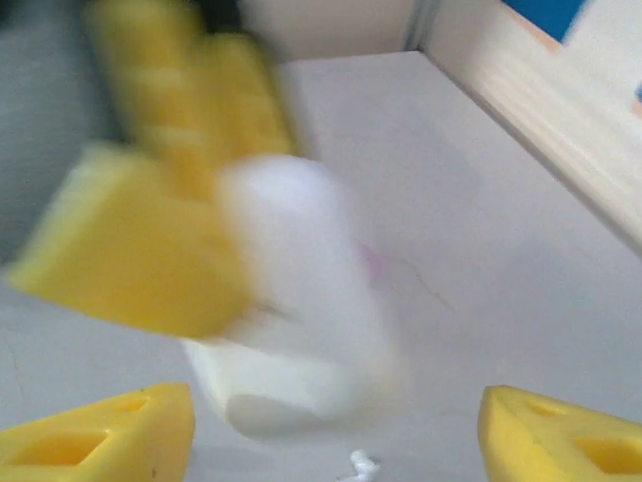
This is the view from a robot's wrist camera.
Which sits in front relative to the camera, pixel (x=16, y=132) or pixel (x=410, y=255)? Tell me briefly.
Out of pixel (x=16, y=132) and pixel (x=410, y=255), closest to the camera is pixel (x=16, y=132).
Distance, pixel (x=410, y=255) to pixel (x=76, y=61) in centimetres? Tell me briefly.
As the crow flies, pixel (x=410, y=255) to pixel (x=76, y=61) is 43 cm.
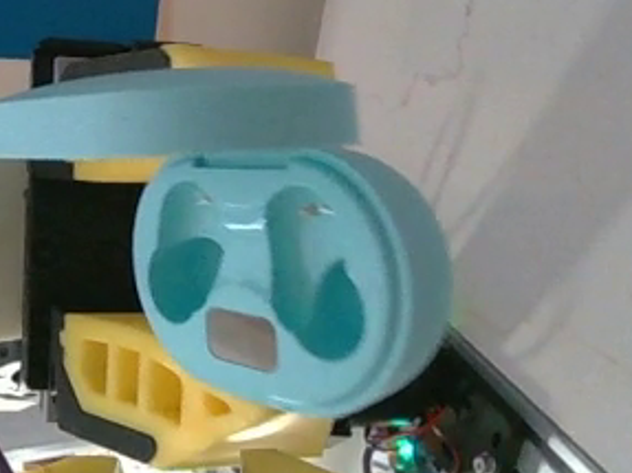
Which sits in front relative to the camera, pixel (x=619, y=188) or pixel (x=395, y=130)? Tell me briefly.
Out of pixel (x=619, y=188) and pixel (x=395, y=130), closest to the camera is pixel (x=619, y=188).
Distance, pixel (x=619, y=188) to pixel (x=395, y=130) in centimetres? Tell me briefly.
As the crow flies, pixel (x=619, y=188) to pixel (x=395, y=130) is 21 cm.
